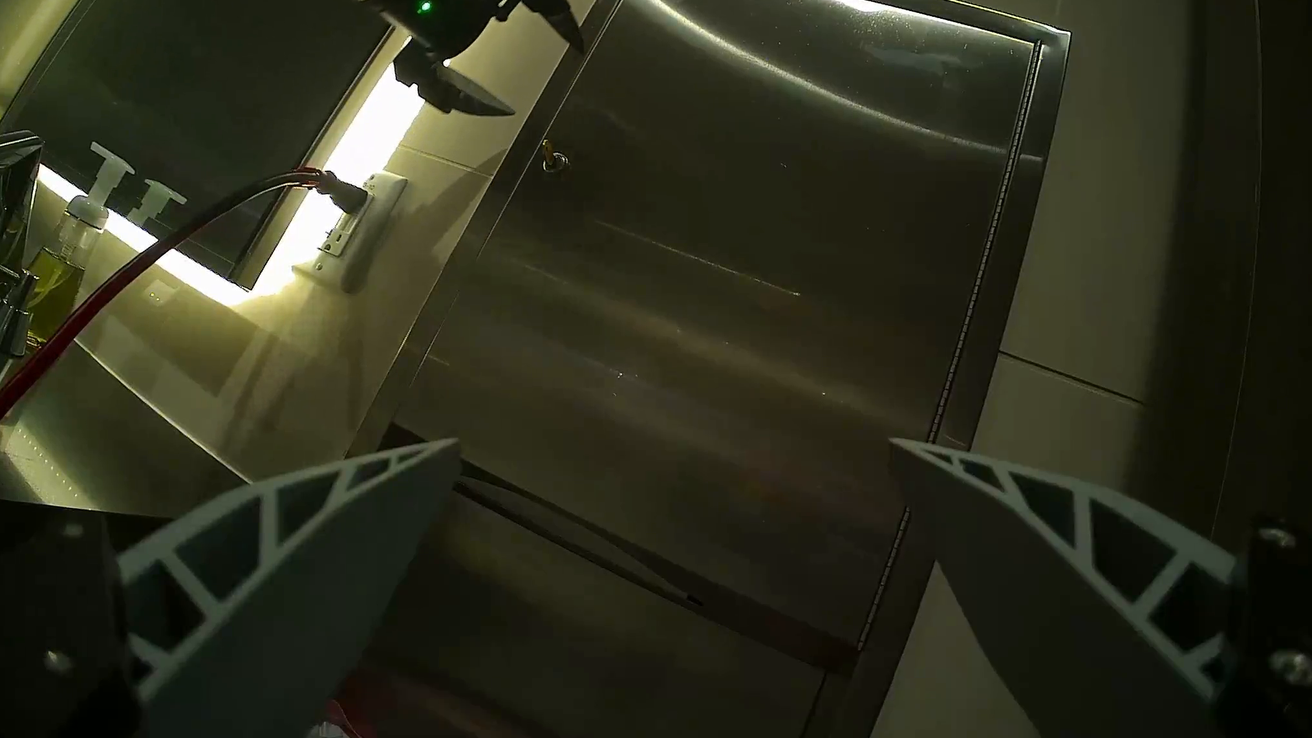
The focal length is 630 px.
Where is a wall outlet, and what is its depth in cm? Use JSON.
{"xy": [345, 255], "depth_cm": 55.7}
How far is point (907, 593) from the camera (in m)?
0.397
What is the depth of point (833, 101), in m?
0.531
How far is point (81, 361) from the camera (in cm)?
57.5
